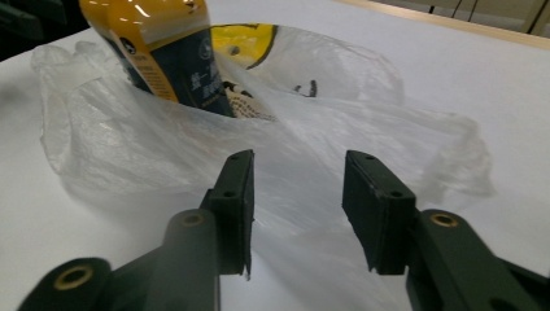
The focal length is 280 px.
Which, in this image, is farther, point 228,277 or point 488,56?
point 488,56

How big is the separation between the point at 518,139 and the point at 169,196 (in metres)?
0.279

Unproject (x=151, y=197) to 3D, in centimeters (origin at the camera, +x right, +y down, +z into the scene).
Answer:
(-10.1, 3.5, 23.1)

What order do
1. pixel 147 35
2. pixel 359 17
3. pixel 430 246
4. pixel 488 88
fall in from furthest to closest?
pixel 359 17 → pixel 488 88 → pixel 147 35 → pixel 430 246

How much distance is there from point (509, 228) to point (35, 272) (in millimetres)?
320

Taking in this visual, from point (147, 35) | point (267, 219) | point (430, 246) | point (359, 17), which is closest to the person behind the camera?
point (430, 246)

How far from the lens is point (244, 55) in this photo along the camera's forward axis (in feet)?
0.859

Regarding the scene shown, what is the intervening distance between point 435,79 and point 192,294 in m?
0.304

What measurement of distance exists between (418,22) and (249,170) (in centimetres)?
36.8

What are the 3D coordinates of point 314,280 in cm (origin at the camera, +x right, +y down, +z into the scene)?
(2.4, 7.6, 17.0)

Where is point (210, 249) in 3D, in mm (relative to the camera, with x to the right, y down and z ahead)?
(-14, 21, 63)

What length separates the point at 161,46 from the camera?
15.9cm

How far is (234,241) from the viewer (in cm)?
7.8

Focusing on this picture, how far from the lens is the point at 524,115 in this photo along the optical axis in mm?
232

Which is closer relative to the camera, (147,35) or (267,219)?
(147,35)

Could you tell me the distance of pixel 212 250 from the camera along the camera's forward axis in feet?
0.204

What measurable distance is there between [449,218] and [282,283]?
0.124m

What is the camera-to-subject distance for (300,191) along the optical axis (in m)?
0.204

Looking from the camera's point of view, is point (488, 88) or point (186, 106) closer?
point (186, 106)

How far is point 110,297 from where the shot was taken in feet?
0.192

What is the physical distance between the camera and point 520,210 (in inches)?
7.11

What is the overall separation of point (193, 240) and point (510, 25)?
1.581 meters

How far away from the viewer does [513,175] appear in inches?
7.79
